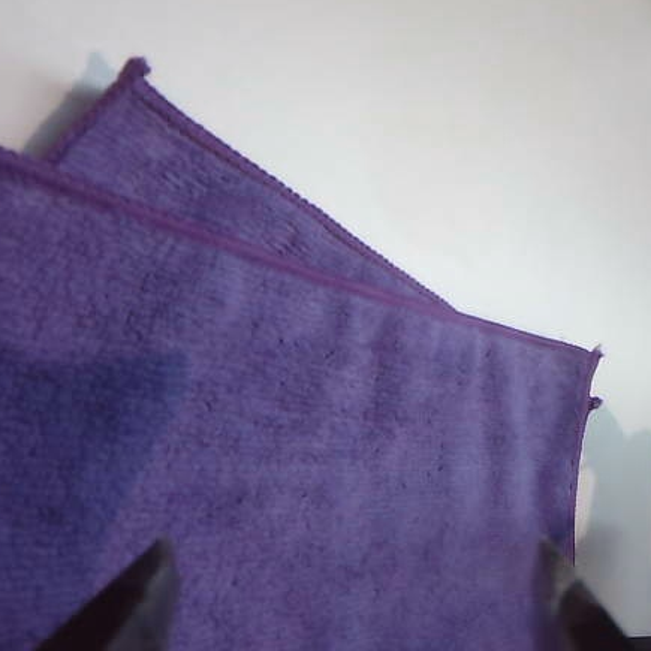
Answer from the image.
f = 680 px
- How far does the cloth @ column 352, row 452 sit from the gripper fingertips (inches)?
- Looks like 5.0 inches.
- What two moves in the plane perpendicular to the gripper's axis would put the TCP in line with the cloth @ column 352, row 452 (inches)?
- It's 0.5 inches left and 2.9 inches down in the gripper's frame.
